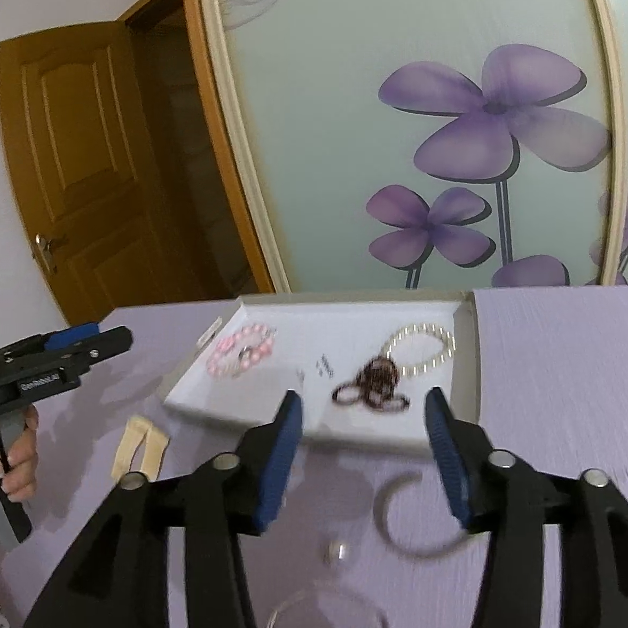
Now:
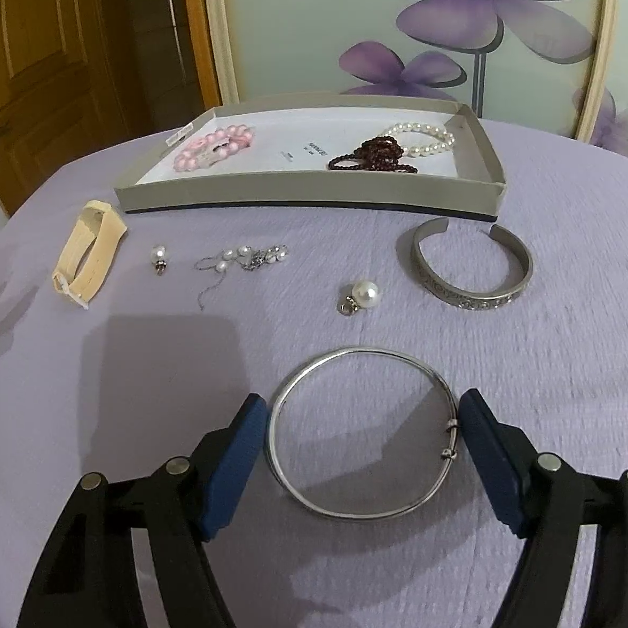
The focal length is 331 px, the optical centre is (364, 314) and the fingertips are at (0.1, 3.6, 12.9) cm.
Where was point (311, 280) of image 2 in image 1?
[303, 525]
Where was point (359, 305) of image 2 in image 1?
[333, 559]
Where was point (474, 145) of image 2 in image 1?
[473, 347]
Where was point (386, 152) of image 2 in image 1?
[384, 379]
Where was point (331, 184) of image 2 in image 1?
[327, 433]
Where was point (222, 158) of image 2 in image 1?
[245, 369]
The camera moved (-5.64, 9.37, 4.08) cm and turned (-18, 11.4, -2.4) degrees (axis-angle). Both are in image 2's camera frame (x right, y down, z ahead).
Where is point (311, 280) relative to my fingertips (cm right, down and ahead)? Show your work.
In image 1: (303, 525)
Lens distortion: too large to triangulate
Estimated depth ≈ 16.4 cm
Right of the camera = (x - centre x) · depth / focal length = (311 - 364) · 16.4 / 331 = -2.6 cm
Down from the camera = (y - centre y) · depth / focal length = (280 - 314) · 16.4 / 331 = -1.7 cm
Offset = (right, down, depth) - fingertips = (-2.6, -1.7, 16.4) - (0.1, 3.6, 12.9) = (-2.7, -5.3, 3.5) cm
If I closed now, would that point be between the fingertips? no
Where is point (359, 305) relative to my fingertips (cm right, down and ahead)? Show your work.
In image 1: (333, 559)
Lens distortion: too large to triangulate
Estimated depth ≈ 15.1 cm
Right of the camera = (x - centre x) · depth / focal length = (359 - 364) · 15.1 / 331 = -0.2 cm
Down from the camera = (y - centre y) · depth / focal length = (305 - 314) · 15.1 / 331 = -0.4 cm
Offset = (right, down, depth) - fingertips = (-0.2, -0.4, 15.1) - (0.1, 3.6, 12.9) = (-0.3, -4.0, 2.2) cm
If I closed now, would that point be between the fingertips? no
